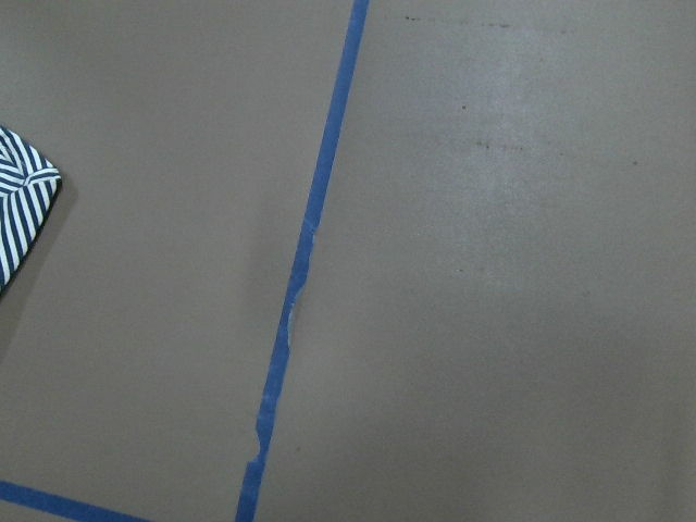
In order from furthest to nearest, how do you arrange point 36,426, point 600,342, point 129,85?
1. point 129,85
2. point 36,426
3. point 600,342

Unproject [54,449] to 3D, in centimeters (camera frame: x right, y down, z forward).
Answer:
(-16.9, 10.9, 28.7)

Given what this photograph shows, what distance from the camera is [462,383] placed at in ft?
0.880

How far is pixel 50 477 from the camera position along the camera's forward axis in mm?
283

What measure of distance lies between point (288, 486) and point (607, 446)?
16.5 centimetres

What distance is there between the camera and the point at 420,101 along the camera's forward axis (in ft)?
1.007

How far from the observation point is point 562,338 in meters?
0.267

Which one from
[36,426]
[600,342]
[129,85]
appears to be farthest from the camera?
[129,85]

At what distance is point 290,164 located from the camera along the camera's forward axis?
0.308 m

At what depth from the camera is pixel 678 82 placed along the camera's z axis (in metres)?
0.290

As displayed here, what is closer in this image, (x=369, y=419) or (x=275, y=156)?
(x=369, y=419)

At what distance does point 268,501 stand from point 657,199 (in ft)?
0.878

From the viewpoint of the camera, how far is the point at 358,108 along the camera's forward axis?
311 mm

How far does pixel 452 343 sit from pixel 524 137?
5.01 inches

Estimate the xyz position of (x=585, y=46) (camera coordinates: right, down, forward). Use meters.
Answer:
(0.142, -0.128, 0.302)

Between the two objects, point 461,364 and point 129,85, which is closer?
point 461,364

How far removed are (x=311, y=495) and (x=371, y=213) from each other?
0.517ft

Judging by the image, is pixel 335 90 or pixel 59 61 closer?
pixel 335 90

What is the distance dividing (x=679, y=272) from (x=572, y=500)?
0.132m

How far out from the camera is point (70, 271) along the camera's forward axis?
0.311 meters

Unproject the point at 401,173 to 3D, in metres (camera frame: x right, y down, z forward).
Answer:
(0.031, -0.051, 0.298)

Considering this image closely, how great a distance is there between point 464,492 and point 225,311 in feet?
0.532

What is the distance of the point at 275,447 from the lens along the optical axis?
0.272m
